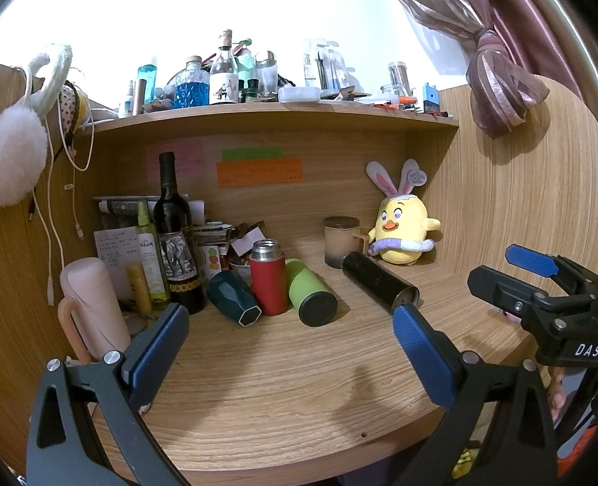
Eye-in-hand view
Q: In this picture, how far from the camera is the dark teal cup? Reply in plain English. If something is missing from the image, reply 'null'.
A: Roughly 0.383 m from the viewpoint.
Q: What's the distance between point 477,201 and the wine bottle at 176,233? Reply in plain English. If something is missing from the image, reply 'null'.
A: I get 0.595 m.
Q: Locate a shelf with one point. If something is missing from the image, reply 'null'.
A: 276,110
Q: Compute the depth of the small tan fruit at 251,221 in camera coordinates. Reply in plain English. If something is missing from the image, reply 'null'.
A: null
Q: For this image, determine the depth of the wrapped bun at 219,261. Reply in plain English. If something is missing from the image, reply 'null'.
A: null
